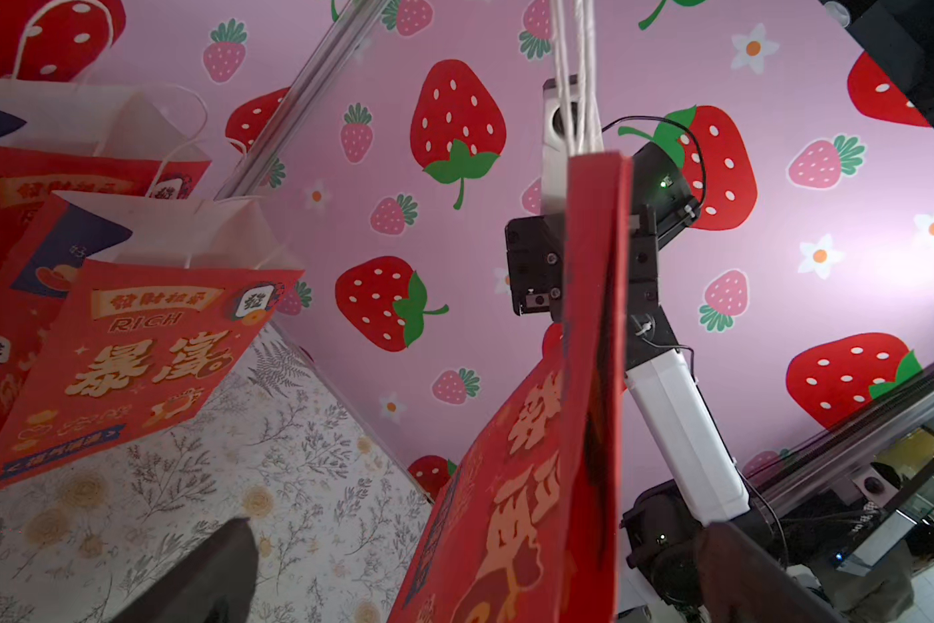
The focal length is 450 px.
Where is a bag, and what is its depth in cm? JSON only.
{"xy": [136, 291], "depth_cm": 36.2}
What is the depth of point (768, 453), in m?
0.697
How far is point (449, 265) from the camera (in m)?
0.777
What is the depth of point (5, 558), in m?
0.381
